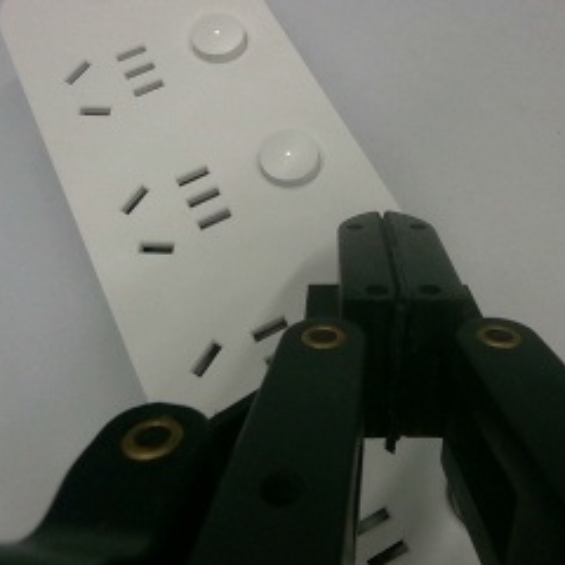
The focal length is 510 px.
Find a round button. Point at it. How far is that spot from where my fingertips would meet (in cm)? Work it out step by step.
Where the fingertips would meet: pixel (389, 291), depth ≈ 11.2 cm
Round button: pixel (220, 31), depth ≈ 13.5 cm
Forward = object depth − fingertip depth = 13.5 − 11.2 = 2.3 cm
Right of the fingertips ≈ -4.3 cm
Down from the fingertips ≈ -6.9 cm
Distance = √(forward² + right² + down²) = √(2.3² + (-4.3)² + (-6.9)²) = 8.4 cm
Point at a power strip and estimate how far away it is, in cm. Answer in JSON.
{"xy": [217, 173], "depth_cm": 12.2}
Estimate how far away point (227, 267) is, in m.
0.113
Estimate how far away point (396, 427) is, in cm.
8.4
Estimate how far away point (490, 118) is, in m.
0.165
